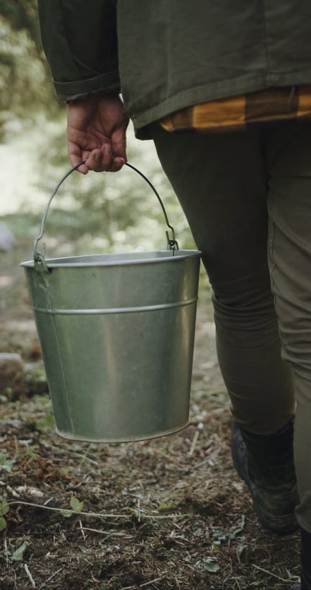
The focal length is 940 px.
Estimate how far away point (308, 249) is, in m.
1.258
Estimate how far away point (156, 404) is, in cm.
152.0
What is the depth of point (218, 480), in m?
1.895
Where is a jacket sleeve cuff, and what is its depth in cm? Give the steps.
Position in the image: (88, 86)
Edges: (56, 93), (119, 81)
Size in pixels = √((119 - 56)² + (93 - 81)²) = 64 px
Real size ≈ 9.9 cm
Distance = focal length × real size / size in pixels = 940 × 9.9 / 64 = 145.4 cm
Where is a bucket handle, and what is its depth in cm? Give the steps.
Position in the image: (42, 253)
Edges: (40, 231), (163, 206)
Size in pixels = √((163 - 40)² + (231 - 206)²) = 126 px
Real size ≈ 19.4 cm
Distance = focal length × real size / size in pixels = 940 × 19.4 / 126 = 144.7 cm
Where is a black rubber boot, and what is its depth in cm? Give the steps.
Position in the image: (269, 475)
Edges: (236, 423), (285, 533)
Size in pixels = √((285 - 236)² + (533 - 423)²) = 120 px
Real size ≈ 21.5 cm
Distance = focal length × real size / size in pixels = 940 × 21.5 / 120 = 168.4 cm
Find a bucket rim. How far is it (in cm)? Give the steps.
Position in the image: (117, 258)
Edges: (20, 264), (200, 253)
Size in pixels = √((200 - 20)² + (264 - 253)²) = 180 px
Real size ≈ 32.5 cm
Distance = focal length × real size / size in pixels = 940 × 32.5 / 180 = 169.7 cm
